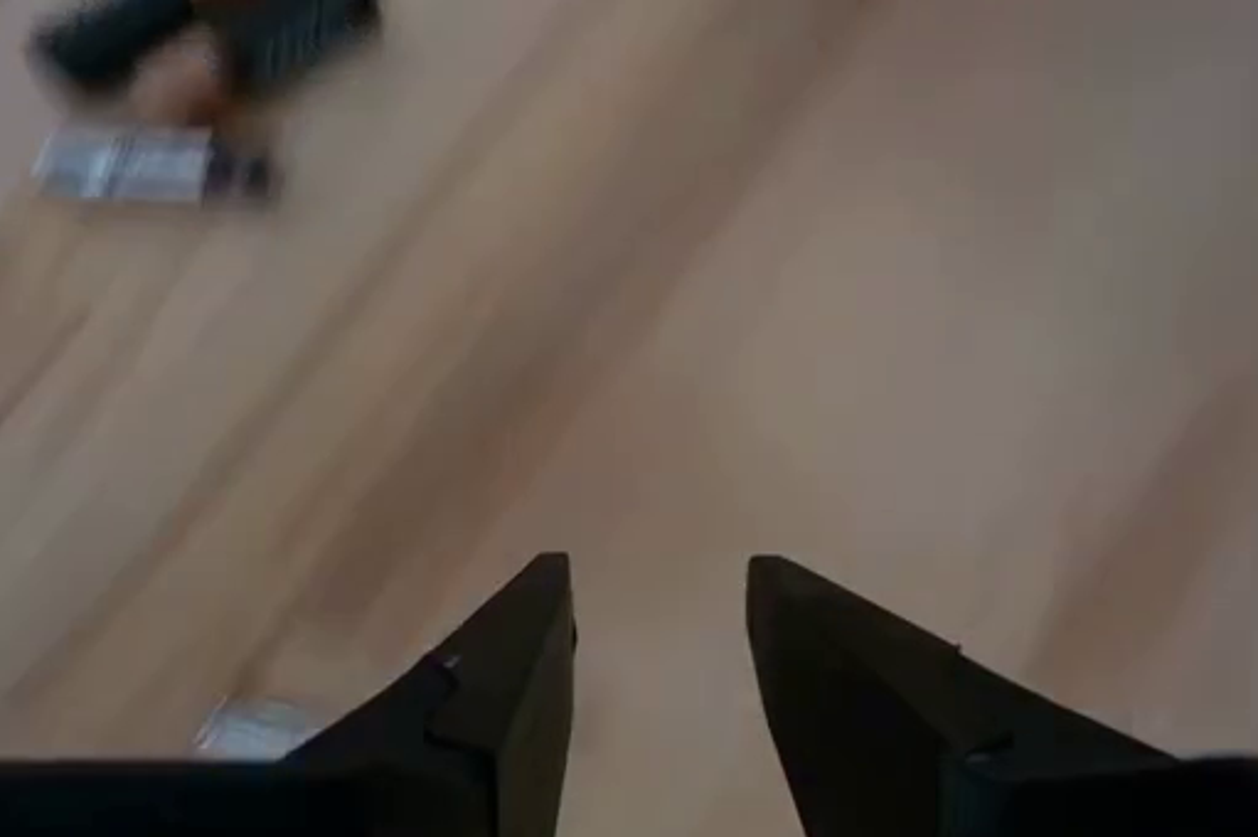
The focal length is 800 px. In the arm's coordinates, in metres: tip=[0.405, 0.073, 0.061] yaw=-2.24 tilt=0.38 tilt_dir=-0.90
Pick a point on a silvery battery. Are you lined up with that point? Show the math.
Silvery battery: pixel (102, 163)
Going straight down, the gripper lands at: (613, 547)
Gap right in the image ≈ -0.097 m
Gap up in the image ≈ 0.075 m
Image right, in the arm's axes = (cos(yaw), sin(yaw)) = (cos(-2.24), sin(-2.24)) = (-0.620, -0.784)
Image up, in the arm's axes = (-sin(yaw), cos(yaw)) = (0.784, -0.620)
Move = gap right × image right + gap up × image up = -0.097 × (-0.620, -0.784) + 0.075 × (0.784, -0.620) = (0.119, 0.030) m
Goal = tip + move = (0.405, 0.073) + (0.119, 0.030) = (0.524, 0.103) m
Distance to move = √(0.119² + 0.030²) = 0.123 m
Lined up (within 0.02 m)? 0.123 ≥ 0.02, so no
